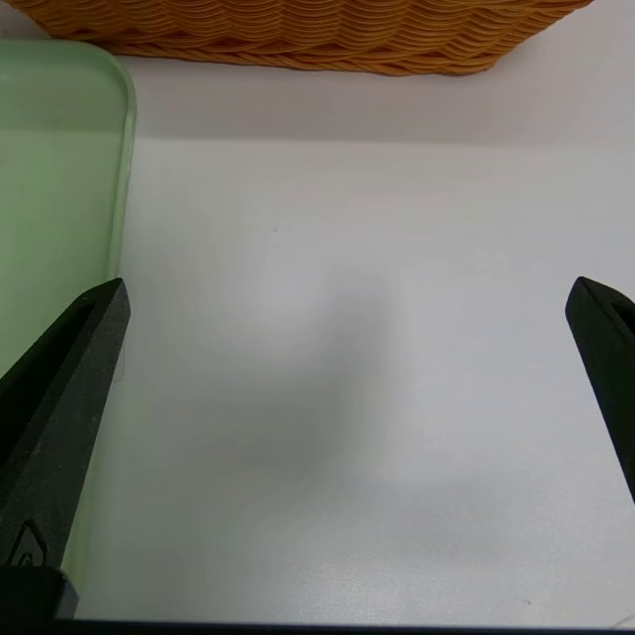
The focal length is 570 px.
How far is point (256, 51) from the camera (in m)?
0.269
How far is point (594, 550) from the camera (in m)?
0.223
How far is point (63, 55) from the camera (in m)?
0.272
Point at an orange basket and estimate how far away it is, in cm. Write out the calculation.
Position in the image: (380, 36)
Endpoints: (58, 37), (528, 37)
Apparent size = 528 - 58 = 470 px
Real size ≈ 21.5 cm
Depth = focal length * real size / apparent size = 570 * 21.5 / 470 = 26.1 cm
